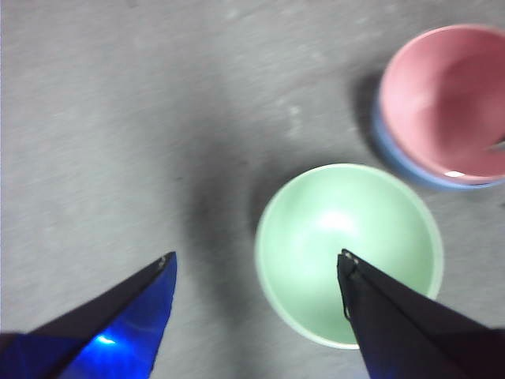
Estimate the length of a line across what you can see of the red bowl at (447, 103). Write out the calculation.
Actual size ≈ 14.7 cm
Opposite edges: (438, 28), (438, 186)
Size in the image = 186 - 28 = 158 px
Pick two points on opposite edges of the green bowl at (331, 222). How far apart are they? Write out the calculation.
Actual size ≈ 15.6 cm
Opposite edges: (268, 300), (423, 201)
Size in the image = √((423 - 268)² + (300 - 201)²) = 184 px
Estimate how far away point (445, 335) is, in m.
0.073
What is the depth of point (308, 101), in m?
0.423
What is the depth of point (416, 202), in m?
0.308
